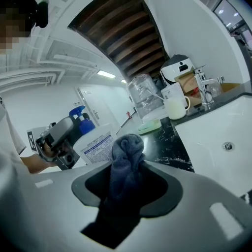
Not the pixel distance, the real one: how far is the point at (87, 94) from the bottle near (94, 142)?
2.60 m.
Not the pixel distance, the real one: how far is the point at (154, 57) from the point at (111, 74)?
1.92 m.
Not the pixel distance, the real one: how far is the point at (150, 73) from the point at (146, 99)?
1.42 m.
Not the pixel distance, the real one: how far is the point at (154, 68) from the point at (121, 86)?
3.16 m.
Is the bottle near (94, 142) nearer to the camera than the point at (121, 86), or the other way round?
The bottle near (94, 142).
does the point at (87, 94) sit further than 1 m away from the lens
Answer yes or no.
Yes.
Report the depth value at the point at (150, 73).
1.95 m.
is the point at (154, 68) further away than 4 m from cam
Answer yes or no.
No.
